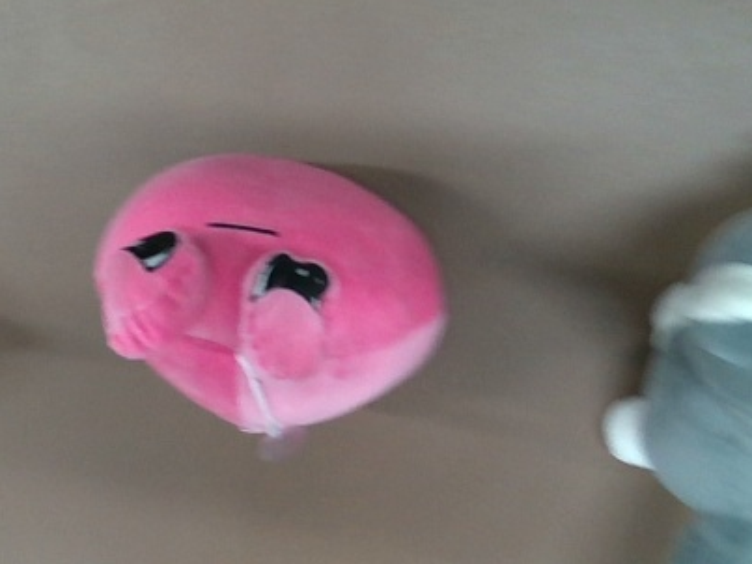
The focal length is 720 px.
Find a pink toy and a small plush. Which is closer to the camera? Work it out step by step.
Pink toy: at (267, 282), depth: about 28.2 cm
Small plush: at (743, 423), depth: about 31.5 cm
Depths: 28.2 < 31.5
Answer: pink toy
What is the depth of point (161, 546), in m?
0.575
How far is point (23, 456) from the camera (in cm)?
59.1
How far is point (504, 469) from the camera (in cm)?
46.6
